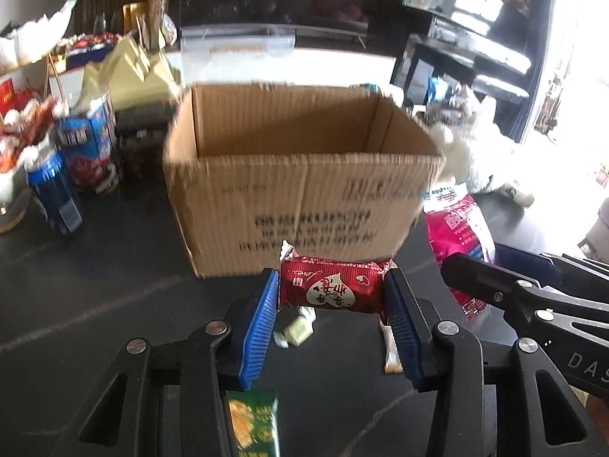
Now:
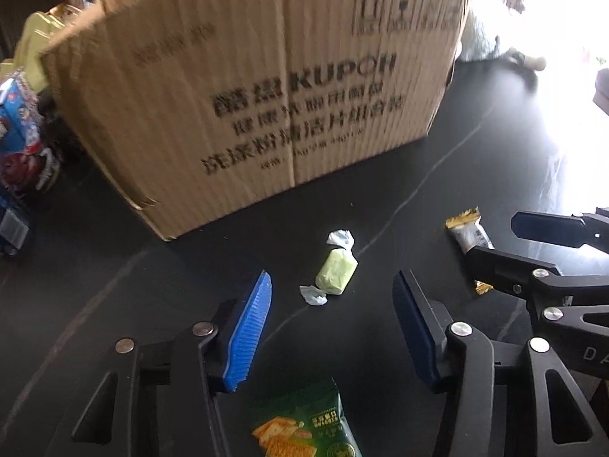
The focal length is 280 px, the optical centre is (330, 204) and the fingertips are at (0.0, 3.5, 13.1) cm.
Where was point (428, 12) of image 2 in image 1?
[398, 189]
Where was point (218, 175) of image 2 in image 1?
[245, 253]
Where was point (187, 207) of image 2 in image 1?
[220, 263]
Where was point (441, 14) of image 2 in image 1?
[409, 189]
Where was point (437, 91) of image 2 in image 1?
[402, 232]
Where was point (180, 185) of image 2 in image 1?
[221, 251]
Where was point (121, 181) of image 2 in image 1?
[188, 239]
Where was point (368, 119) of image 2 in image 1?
[346, 243]
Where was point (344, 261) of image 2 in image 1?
[304, 326]
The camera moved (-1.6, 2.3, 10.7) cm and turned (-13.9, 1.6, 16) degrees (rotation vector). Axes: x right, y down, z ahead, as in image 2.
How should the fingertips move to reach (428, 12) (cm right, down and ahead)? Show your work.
Match in image 1: (398, 189)
Lens distortion: too large to triangulate
Depth: about 12.4 cm
Right of the camera: about 5.5 cm
Down from the camera: about -10.8 cm
From the fingertips = (right, down, depth) - fingertips = (5.5, -10.8, 12.4) - (0.0, 3.5, 13.1) = (5.5, -14.3, -0.7) cm
Between the fingers? no
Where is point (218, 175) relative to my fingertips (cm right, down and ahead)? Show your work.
Match in image 1: (245, 253)
Lens distortion: too large to triangulate
Depth: about 15.2 cm
Right of the camera: about -6.5 cm
Down from the camera: about -1.7 cm
From the fingertips = (right, down, depth) - fingertips = (-6.5, -1.7, 15.2) - (0.0, 3.5, 13.1) = (-6.5, -5.2, 2.1) cm
Between the fingers? no
